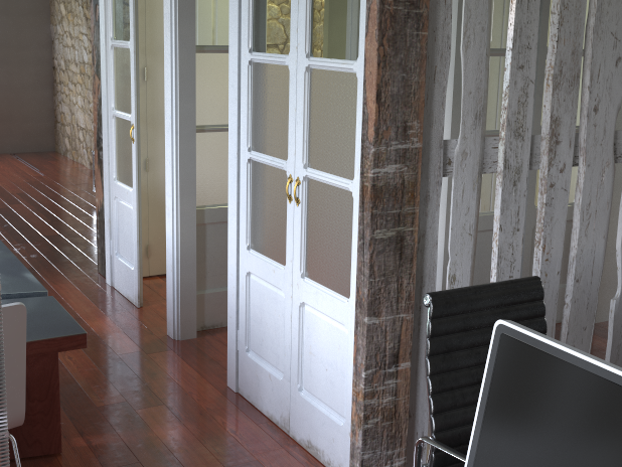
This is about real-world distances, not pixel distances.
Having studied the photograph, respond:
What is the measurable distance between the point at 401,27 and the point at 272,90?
1248 mm

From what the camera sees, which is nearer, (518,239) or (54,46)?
(518,239)

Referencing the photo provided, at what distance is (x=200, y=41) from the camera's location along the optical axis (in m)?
4.78

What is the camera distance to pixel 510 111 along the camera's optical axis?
2890mm

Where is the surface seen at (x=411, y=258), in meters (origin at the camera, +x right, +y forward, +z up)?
(0.31, 2.75, -0.08)

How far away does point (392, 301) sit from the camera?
2.75 metres

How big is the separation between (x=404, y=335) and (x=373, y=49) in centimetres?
89

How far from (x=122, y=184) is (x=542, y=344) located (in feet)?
14.3

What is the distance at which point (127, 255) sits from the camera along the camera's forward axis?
563 cm

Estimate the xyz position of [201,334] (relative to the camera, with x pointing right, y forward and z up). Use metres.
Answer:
(-0.62, 5.08, -0.57)

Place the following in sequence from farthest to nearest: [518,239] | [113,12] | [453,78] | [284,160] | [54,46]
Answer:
[54,46], [113,12], [453,78], [284,160], [518,239]

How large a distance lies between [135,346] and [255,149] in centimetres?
154

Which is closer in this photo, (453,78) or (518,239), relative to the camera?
(518,239)

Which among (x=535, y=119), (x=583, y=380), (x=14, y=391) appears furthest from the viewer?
(x=535, y=119)

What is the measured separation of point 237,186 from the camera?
13.3 ft

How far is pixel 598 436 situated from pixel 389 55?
1.41 meters

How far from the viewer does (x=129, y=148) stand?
542cm

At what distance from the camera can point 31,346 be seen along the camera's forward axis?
306cm

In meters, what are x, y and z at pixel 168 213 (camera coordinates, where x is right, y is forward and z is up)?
(-0.78, 4.86, 0.11)

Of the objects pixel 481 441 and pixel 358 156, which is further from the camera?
pixel 358 156

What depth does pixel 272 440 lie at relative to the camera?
3.83m

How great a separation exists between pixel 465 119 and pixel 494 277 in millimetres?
566

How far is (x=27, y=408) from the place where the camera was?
3561 mm
